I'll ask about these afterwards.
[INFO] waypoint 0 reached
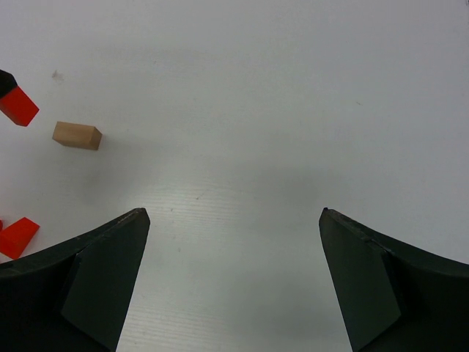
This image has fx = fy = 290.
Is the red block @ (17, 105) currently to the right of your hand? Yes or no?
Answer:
No.
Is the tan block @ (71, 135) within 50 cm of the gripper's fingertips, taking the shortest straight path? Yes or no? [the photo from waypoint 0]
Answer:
Yes.
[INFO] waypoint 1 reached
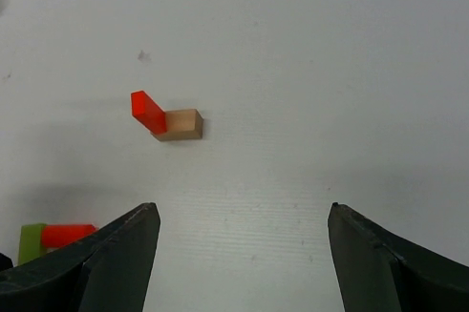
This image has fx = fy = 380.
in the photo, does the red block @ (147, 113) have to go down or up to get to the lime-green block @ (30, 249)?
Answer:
Down.
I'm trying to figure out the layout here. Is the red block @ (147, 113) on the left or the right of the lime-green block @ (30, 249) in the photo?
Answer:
Right.
